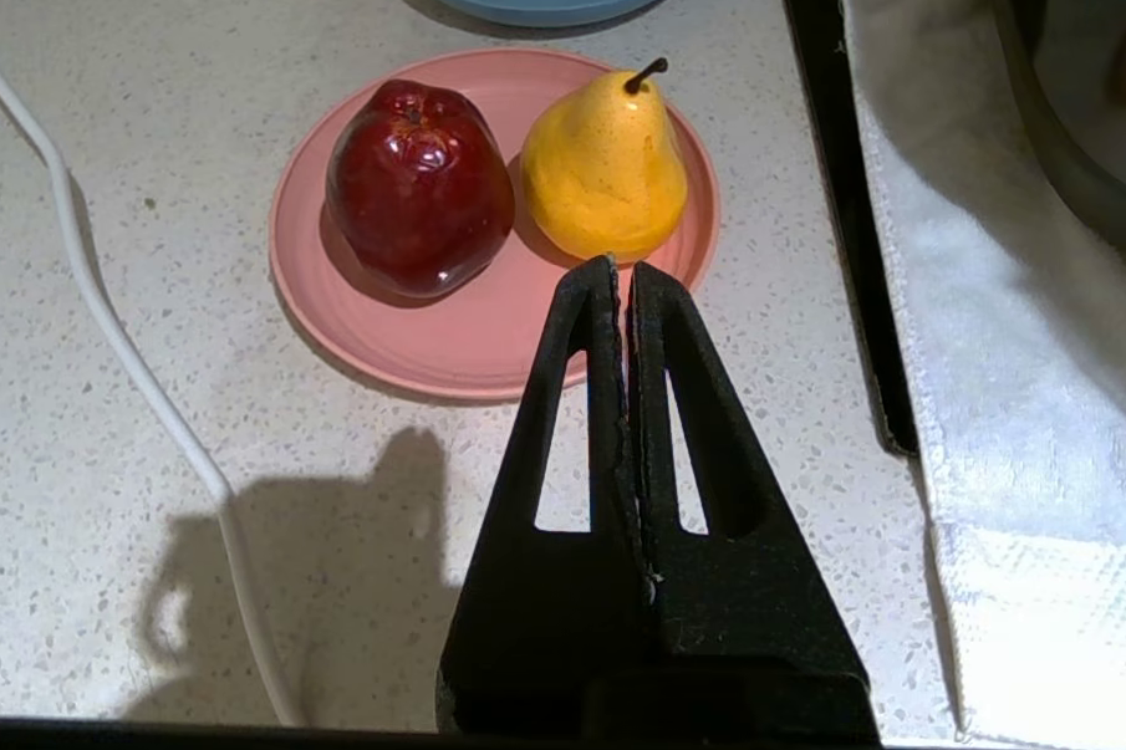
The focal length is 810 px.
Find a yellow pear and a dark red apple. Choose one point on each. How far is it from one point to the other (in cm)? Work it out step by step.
Yellow pear: at (604, 171), depth ~ 30.2 cm
Dark red apple: at (417, 187), depth ~ 28.2 cm
Offset in the image plane ~ 6.7 cm
Depth offset = 30.2 - 28.2 = 2.0 cm
Distance = sqrt(offset in the image plane**2 + depth offset**2) = sqrt(6.7**2 + 2.0**2) = 7.0 cm
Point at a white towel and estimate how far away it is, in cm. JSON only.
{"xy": [1040, 391], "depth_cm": 31.4}
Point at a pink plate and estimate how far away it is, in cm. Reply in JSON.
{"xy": [431, 347], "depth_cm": 32.4}
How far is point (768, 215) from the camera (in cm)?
37.3
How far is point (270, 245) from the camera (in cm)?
33.1
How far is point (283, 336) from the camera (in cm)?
33.5
